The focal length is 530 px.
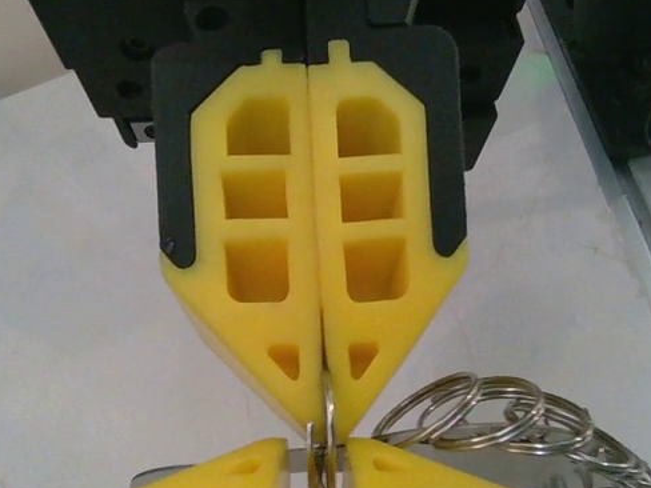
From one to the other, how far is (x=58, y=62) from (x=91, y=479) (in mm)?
625

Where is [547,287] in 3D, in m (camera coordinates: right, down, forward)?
(0.120, 0.024, 0.285)

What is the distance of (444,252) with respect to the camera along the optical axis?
3.35 inches

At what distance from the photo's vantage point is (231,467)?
7.7 cm

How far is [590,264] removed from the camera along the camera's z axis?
28.5cm

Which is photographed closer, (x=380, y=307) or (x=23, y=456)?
(x=380, y=307)

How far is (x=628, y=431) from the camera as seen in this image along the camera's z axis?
0.763 feet

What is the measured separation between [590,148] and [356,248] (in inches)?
11.76

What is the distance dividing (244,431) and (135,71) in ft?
0.77

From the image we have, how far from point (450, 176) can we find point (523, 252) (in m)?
0.23

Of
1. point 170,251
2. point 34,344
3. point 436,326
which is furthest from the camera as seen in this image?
point 34,344

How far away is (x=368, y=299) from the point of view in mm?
96

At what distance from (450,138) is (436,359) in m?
0.21

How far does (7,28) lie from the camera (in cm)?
69.1

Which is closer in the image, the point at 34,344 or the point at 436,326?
the point at 436,326

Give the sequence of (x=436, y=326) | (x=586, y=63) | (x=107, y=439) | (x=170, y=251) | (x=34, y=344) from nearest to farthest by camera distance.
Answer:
1. (x=170, y=251)
2. (x=436, y=326)
3. (x=107, y=439)
4. (x=586, y=63)
5. (x=34, y=344)

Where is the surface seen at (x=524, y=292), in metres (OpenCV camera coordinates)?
(0.109, 0.027, 0.288)

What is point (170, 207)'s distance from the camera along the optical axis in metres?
0.08

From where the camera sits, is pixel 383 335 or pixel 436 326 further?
pixel 436 326

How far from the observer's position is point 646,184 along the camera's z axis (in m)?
0.30

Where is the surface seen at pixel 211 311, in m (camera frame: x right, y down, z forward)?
(-0.018, 0.011, 0.082)

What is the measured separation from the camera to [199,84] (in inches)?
3.44

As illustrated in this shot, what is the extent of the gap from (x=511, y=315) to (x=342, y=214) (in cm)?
22.0
